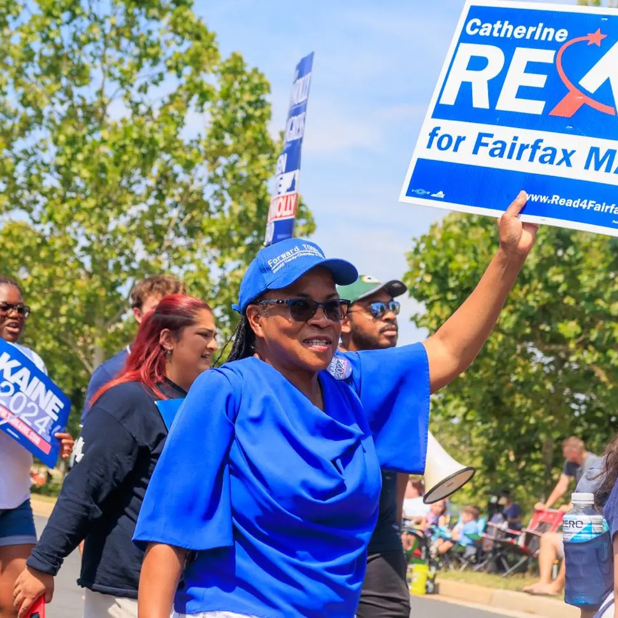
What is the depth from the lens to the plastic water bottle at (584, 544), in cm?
295.7
